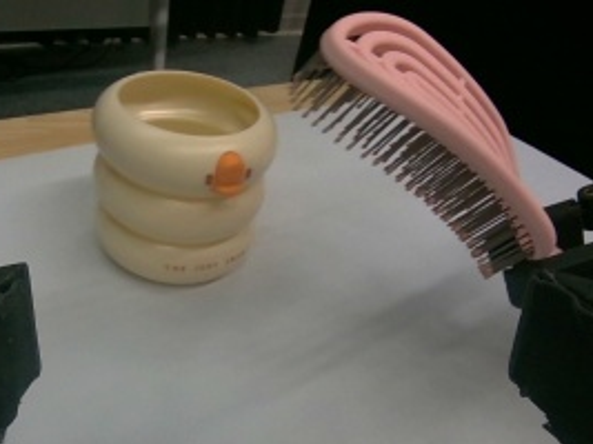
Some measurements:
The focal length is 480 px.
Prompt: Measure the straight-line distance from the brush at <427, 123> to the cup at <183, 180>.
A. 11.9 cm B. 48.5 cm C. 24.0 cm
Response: A

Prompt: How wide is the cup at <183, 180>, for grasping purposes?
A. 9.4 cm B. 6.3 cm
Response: A

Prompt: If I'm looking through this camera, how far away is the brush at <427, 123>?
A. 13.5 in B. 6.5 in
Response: B

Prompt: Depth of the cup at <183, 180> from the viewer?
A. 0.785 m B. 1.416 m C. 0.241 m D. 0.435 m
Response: C

